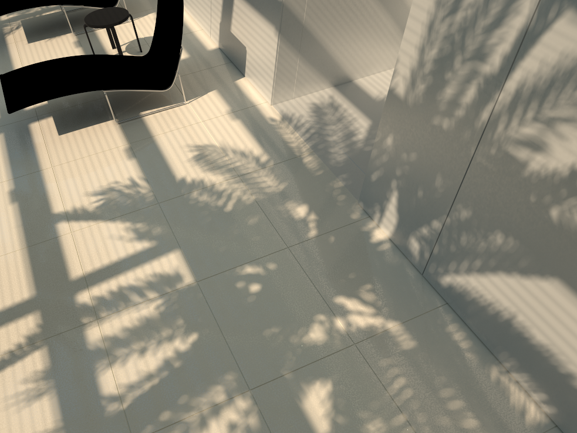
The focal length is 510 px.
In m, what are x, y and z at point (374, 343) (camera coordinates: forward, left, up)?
(3.57, -0.62, -0.90)

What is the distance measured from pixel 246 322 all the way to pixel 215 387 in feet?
1.91

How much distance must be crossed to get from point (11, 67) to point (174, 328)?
5.28 metres

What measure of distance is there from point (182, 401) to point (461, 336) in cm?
202

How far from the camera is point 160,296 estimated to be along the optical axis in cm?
405

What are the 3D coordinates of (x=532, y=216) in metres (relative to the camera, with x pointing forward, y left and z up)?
(3.06, -1.44, 0.00)

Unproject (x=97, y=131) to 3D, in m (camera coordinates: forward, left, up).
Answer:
(5.97, 2.12, 0.92)

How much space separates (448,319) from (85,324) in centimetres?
276

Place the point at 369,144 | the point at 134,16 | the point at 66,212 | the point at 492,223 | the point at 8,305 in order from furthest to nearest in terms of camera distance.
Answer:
the point at 134,16, the point at 369,144, the point at 66,212, the point at 8,305, the point at 492,223

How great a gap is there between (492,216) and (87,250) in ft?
10.8

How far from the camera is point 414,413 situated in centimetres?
314

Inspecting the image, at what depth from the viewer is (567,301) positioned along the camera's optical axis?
2.88 metres

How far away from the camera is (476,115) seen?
3.38 m

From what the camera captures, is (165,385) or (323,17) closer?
(165,385)

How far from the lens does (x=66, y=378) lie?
3.52m

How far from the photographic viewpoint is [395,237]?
429 cm

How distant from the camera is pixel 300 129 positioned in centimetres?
572

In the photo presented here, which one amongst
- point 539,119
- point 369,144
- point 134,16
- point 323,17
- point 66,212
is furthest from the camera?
point 134,16

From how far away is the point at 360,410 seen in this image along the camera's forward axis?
3.18 m

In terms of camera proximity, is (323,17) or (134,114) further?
(134,114)

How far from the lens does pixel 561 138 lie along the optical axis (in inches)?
112

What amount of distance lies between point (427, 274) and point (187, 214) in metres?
2.22
